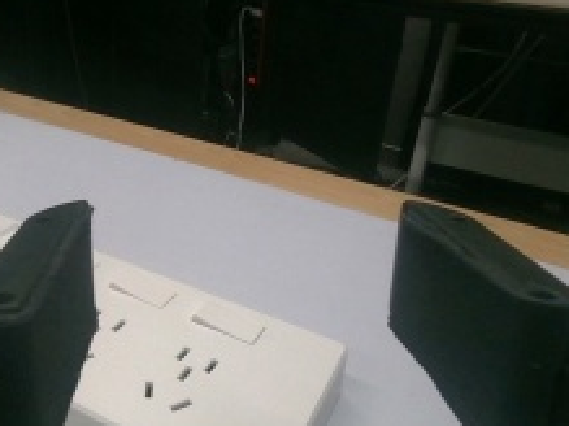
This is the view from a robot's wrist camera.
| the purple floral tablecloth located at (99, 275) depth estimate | not visible |
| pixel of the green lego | not found |
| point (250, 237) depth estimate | 360 millimeters |
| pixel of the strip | (154, 349) |
